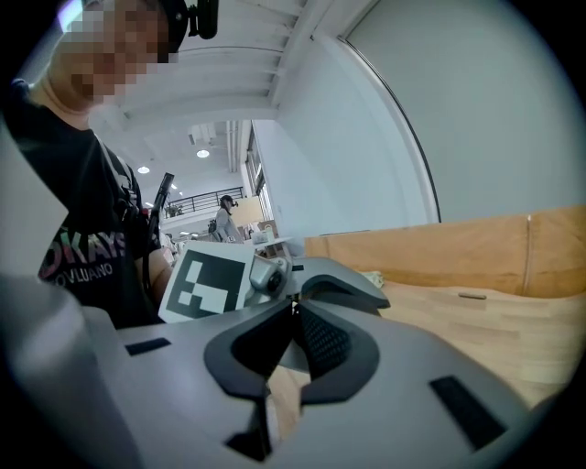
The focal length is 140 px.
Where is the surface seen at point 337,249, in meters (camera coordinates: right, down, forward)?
(0.348, 0.148, 1.040)

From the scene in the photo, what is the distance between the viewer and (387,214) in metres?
0.663

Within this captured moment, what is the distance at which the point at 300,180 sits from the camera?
1416mm

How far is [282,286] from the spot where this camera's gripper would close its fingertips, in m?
0.010

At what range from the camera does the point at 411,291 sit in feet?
1.523

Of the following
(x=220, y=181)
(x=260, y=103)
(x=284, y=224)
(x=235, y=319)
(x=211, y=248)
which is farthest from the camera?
(x=220, y=181)

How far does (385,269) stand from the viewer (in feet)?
2.227

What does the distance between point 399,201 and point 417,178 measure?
14.2 cm

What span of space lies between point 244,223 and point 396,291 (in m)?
3.027

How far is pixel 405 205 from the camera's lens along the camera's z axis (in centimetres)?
55.8

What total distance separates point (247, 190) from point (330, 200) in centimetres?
404.0

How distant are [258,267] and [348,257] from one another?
3.132 feet

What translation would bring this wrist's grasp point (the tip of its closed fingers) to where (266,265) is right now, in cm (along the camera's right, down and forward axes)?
(-1.4, -2.5, 0.1)

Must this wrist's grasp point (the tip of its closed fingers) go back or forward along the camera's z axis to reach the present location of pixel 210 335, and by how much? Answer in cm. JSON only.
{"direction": "back", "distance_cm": 5.5}

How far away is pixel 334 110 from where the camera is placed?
751 mm

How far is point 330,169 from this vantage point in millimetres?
990

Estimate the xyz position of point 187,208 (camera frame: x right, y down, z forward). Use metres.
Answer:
(-3.381, -0.713, 3.735)

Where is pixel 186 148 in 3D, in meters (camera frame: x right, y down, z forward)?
(-3.250, -2.496, 3.191)

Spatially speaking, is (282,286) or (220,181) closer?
(282,286)

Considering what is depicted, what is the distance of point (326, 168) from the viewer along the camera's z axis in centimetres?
101.7

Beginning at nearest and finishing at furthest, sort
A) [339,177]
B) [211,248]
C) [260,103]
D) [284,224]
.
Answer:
[211,248]
[339,177]
[260,103]
[284,224]

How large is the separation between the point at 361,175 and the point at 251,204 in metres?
2.771

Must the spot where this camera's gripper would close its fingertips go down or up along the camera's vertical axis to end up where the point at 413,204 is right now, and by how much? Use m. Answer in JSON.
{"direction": "up", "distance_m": 0.175}

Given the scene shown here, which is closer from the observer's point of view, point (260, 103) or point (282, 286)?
point (282, 286)

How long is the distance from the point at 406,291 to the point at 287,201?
1.648 meters

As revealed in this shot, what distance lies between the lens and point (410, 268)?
1.772ft

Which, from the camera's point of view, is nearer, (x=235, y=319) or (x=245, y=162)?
(x=235, y=319)
